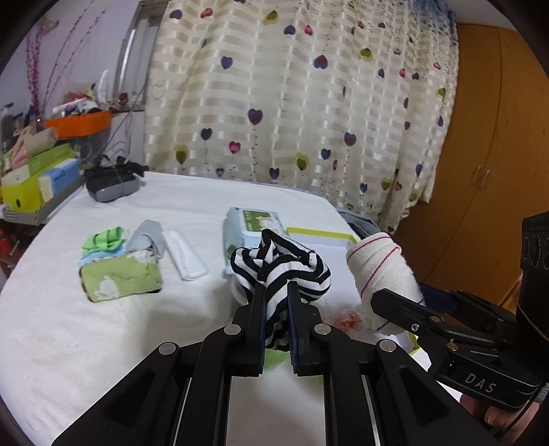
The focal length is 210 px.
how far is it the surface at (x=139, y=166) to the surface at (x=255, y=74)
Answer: About 51.3 cm apart.
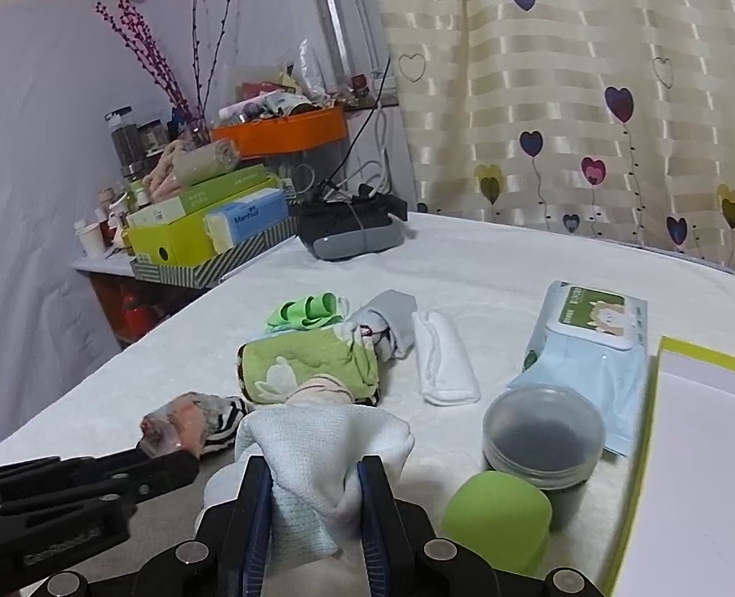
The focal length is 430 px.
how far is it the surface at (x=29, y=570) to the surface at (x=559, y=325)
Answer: About 30.8 cm apart.
